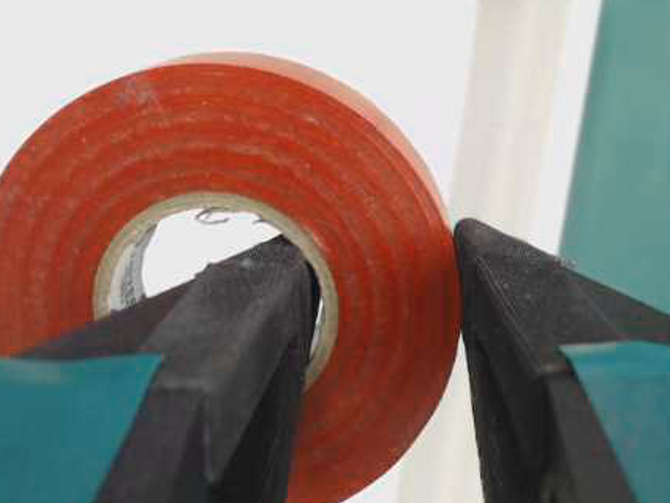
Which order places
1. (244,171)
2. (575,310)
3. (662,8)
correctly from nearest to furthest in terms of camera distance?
(575,310)
(244,171)
(662,8)

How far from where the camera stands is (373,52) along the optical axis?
398 millimetres

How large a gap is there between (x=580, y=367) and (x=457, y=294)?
0.052m

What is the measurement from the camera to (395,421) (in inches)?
6.12

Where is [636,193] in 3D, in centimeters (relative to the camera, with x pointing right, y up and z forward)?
(11.8, 2.3, 39.1)

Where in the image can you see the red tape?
(207, 258)

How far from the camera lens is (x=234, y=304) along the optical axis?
12.0 cm

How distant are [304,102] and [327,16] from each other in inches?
10.54

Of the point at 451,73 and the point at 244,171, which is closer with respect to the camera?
the point at 244,171

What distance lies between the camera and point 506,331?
11.6 centimetres

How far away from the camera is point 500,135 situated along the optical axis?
1.291 ft

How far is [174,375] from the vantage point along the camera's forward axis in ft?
0.320

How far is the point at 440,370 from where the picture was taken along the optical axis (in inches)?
6.04

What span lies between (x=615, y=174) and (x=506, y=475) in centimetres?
29.4

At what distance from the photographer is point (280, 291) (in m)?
0.130

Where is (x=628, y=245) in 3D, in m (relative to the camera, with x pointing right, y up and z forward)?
(0.115, 0.002, 0.392)

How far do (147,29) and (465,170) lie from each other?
13.9 centimetres

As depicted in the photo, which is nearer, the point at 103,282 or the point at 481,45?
the point at 103,282
